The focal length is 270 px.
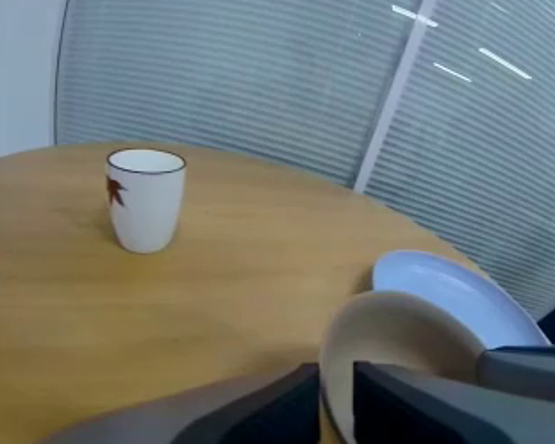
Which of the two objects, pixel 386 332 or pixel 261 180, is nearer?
pixel 386 332

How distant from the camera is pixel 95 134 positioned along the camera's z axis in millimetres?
789

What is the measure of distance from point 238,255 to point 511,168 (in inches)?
31.29

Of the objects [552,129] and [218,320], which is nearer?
[218,320]

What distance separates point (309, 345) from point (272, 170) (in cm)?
49.8

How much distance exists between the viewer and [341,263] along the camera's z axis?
345mm

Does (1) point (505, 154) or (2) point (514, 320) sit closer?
(2) point (514, 320)

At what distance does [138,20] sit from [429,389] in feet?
3.057

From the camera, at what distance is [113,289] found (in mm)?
225

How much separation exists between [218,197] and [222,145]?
35.4 cm

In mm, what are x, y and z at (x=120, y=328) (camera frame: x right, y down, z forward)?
(-124, 80, 193)

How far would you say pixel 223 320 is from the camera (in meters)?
0.225

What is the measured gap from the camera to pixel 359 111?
0.646 meters

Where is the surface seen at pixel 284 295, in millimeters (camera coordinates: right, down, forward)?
(6, 74, 269)

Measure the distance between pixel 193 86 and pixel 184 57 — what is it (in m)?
0.080

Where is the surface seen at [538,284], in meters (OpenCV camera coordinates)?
(0.995, 0.238, 0.724)

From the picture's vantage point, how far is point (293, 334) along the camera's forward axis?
0.736ft

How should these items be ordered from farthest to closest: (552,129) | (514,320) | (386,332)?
1. (552,129)
2. (514,320)
3. (386,332)

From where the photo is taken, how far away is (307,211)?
476 mm

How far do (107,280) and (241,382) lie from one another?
206 mm

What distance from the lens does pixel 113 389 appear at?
149 millimetres

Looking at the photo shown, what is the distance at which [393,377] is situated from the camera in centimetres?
7.7

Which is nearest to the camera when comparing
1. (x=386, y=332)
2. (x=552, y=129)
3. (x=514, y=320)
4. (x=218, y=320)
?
(x=386, y=332)
